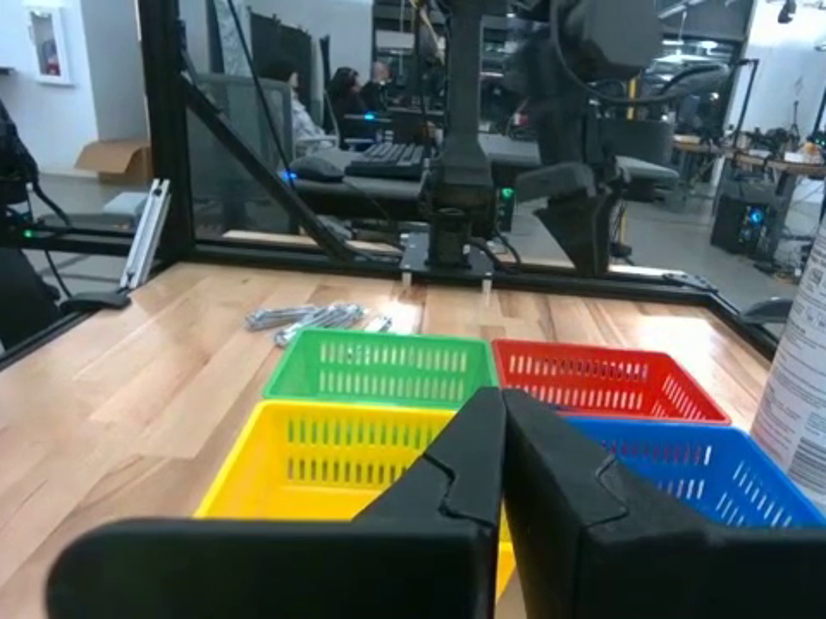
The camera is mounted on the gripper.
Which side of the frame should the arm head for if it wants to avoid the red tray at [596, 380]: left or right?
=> left
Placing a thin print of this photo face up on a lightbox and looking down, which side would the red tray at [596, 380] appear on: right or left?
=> right
